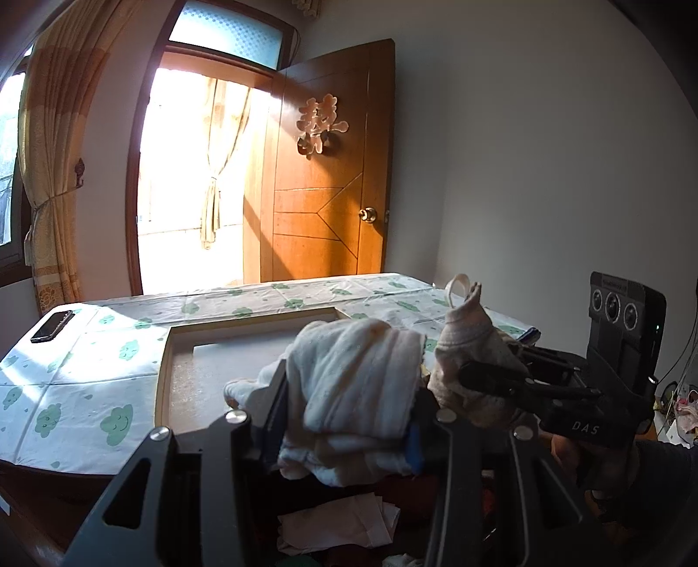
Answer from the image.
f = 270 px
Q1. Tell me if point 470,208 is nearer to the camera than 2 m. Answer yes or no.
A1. Yes.

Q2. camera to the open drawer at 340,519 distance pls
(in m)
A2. About 0.220 m.

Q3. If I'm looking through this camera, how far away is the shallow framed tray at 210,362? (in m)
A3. About 0.329 m.

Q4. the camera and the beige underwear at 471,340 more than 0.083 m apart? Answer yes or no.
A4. Yes.

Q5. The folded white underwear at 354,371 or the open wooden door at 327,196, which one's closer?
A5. The folded white underwear.

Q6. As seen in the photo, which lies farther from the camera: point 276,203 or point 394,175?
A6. Point 276,203.

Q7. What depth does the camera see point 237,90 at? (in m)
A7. About 2.231 m.

